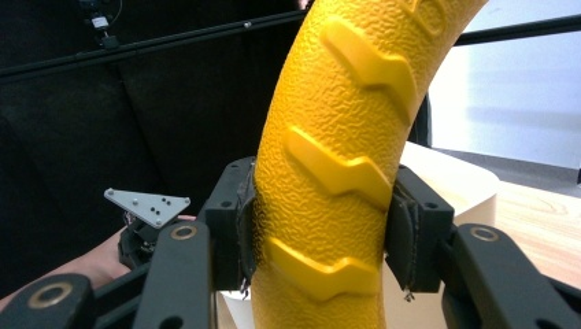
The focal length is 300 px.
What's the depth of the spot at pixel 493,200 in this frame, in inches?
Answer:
9.4 in
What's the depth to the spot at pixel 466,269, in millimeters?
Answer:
63 mm
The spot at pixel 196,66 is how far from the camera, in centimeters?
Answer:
123.4 cm
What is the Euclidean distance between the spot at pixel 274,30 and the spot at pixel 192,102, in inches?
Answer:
19.9 in
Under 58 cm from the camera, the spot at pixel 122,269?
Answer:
Yes
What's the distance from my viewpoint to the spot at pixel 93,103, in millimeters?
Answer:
1079 mm
